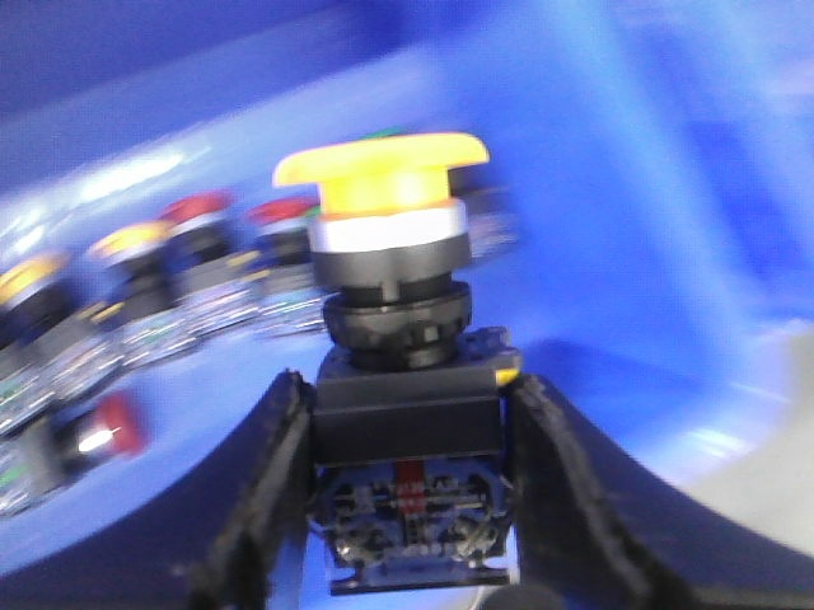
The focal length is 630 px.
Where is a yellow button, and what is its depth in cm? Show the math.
Position in the image: (394, 174)
Opposite edges: (377, 138), (386, 213)
Size in the image = √((386 − 377)² + (213 − 138)²) = 76 px
Actual size ≈ 1.2 cm
Distance = focal length × actual size / size in the image = 630 × 1.2 / 76 = 9.9 cm
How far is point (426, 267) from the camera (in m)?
0.107
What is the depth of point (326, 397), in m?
0.105
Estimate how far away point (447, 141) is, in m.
0.106
